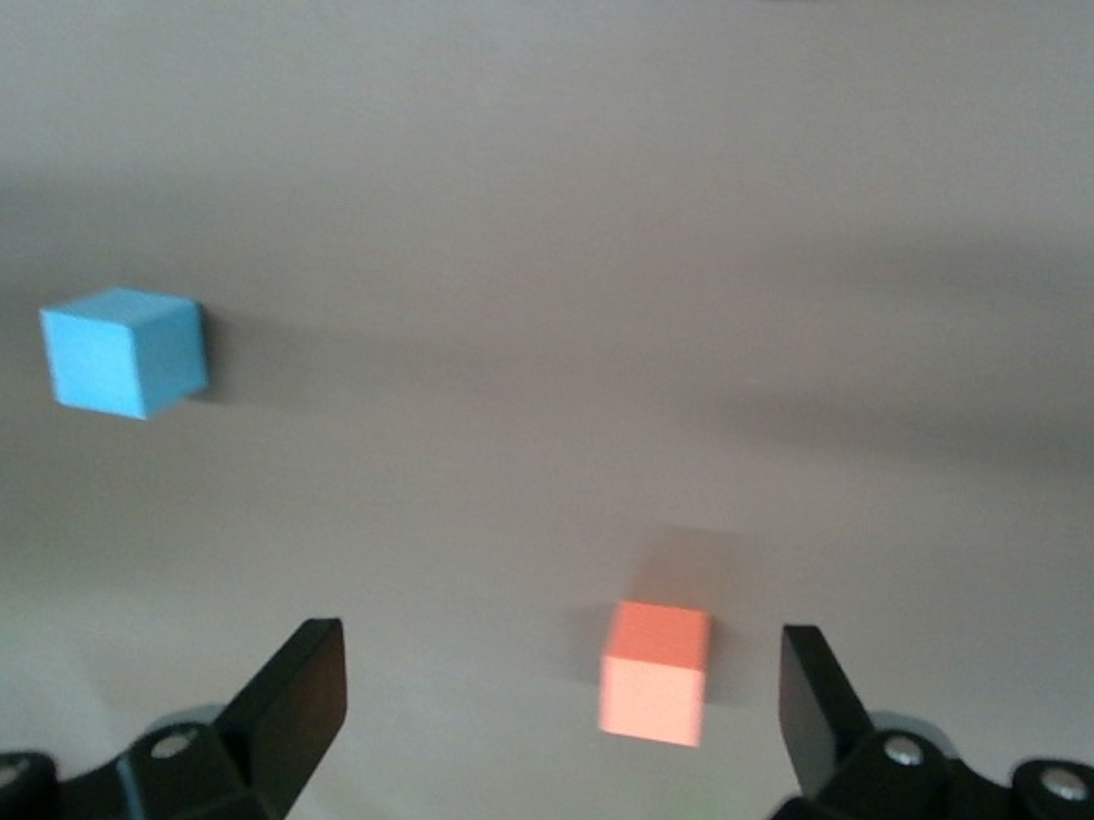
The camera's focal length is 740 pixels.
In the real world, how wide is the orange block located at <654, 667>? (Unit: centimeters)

Width-wise, the orange block located at <654, 667> comes in at 6.6 cm.

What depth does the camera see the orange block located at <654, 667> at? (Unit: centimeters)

From the look of it, the orange block located at <654, 667> is 46.8 cm from the camera.

